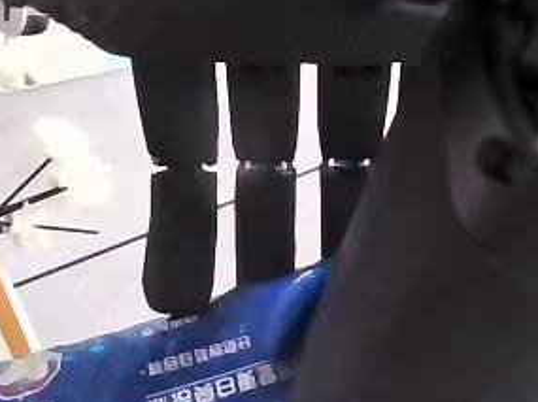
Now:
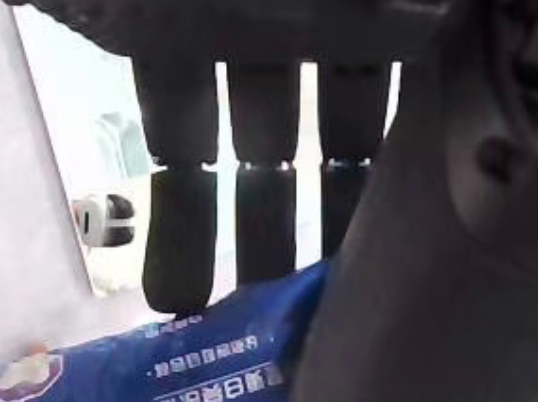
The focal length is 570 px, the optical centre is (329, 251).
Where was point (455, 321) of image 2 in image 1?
on the gripper
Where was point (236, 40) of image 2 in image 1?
on the gripper
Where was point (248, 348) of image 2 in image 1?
on the gripper
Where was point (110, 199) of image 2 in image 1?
moved
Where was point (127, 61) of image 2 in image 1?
on the gripper
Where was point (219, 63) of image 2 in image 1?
on the gripper
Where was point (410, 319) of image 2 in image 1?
on the gripper
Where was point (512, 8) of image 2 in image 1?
on the gripper
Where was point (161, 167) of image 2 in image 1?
on the gripper
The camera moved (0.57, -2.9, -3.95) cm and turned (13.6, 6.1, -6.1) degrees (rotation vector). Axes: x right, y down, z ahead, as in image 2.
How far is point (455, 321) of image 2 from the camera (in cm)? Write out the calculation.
Same point in image 1: it moves with the camera, so can't triangulate
Estimated depth ≈ 11.0 cm
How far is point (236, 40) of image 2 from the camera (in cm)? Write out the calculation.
Same point in image 1: it moves with the camera, so can't triangulate
Estimated depth ≈ 6.0 cm
